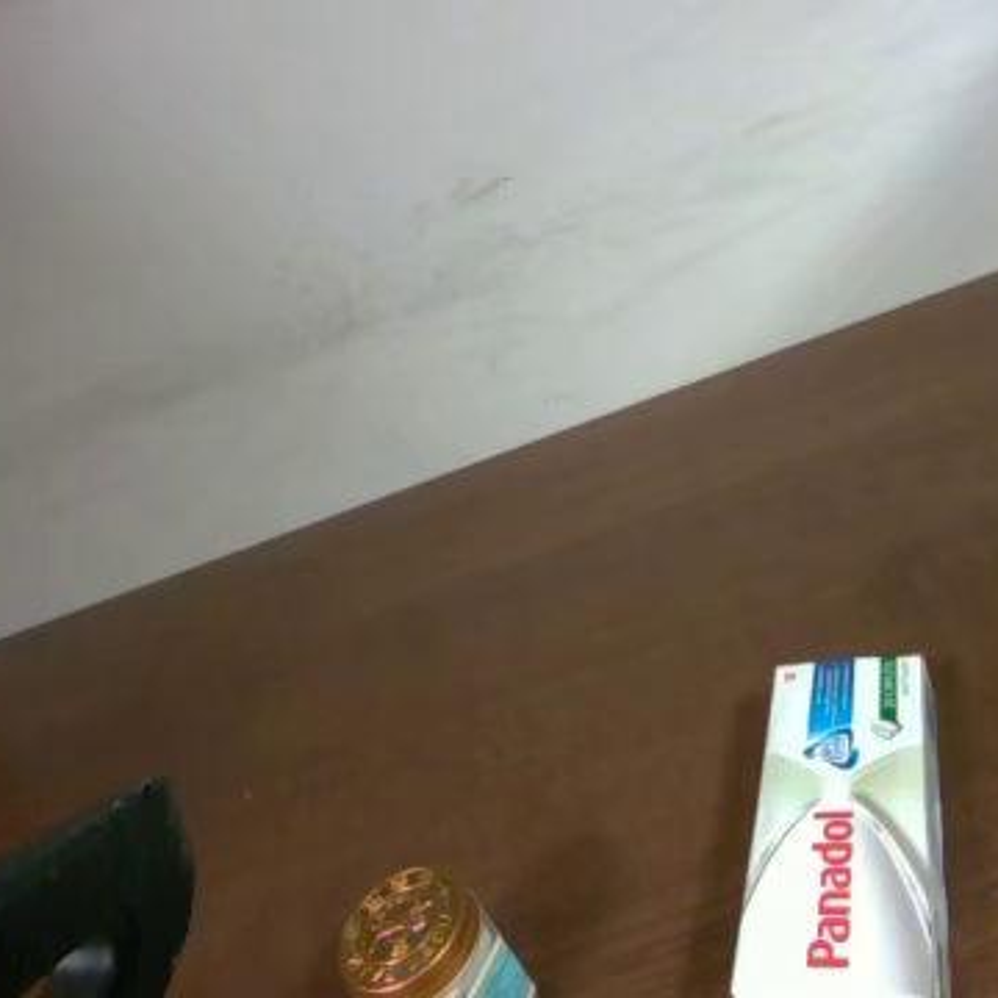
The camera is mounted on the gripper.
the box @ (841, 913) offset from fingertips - 56mm to the right, 127mm down, 92mm forward
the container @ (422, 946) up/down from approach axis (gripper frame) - 131mm down
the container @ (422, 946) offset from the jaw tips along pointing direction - 85mm
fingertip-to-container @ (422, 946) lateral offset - 52mm to the left
